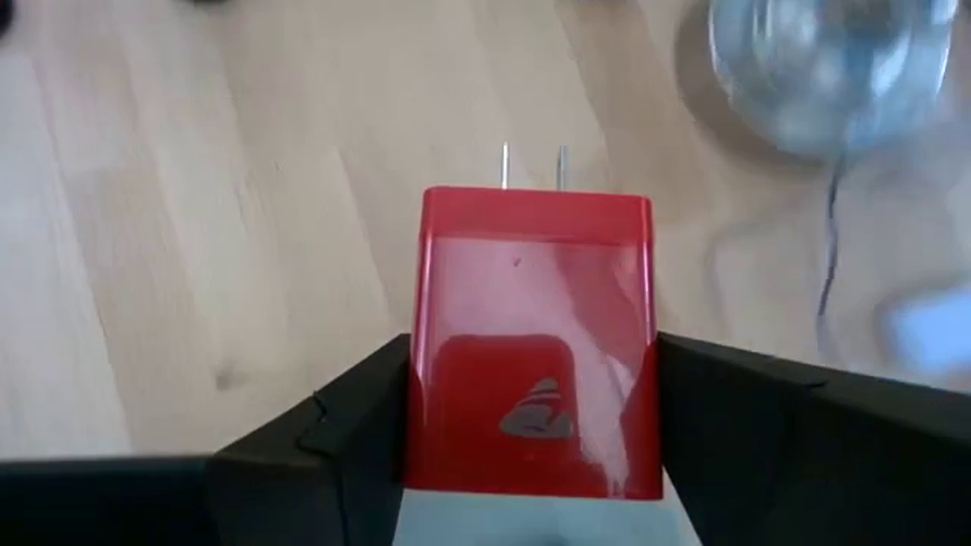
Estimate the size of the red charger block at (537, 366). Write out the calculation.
Real size ≈ 5.4 cm
Opposite edges: (532, 493), (545, 192)
Size in the image = √((545 - 532)² + (493 - 192)²) = 301 px
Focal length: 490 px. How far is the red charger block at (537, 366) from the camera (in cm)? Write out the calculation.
Distance = focal length × real size / size in the image = 490 × 5.4 / 301 = 8.8 cm
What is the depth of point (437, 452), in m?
0.08
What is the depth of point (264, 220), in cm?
25.7
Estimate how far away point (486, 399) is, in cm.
8.5
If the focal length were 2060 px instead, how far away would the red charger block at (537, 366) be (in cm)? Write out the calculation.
Distance = focal length × real size / size in the image = 2060 × 5.4 / 301 = 37.0 cm
